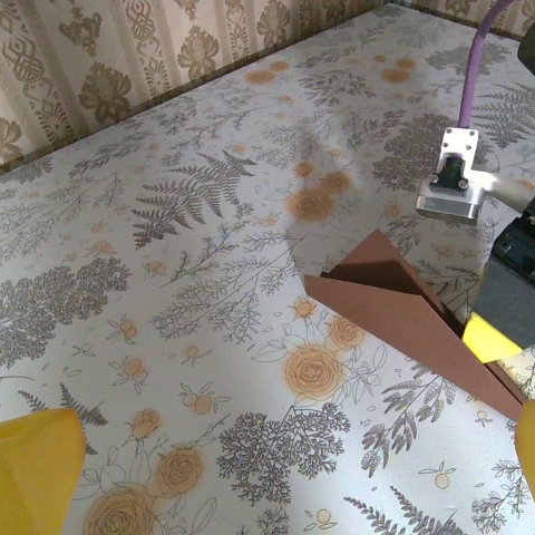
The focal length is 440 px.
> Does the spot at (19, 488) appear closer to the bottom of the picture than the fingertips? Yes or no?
Yes.
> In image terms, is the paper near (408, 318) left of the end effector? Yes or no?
No.
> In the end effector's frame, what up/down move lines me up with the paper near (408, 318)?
83 mm down.
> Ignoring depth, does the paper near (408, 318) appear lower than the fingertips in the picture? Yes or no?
No.
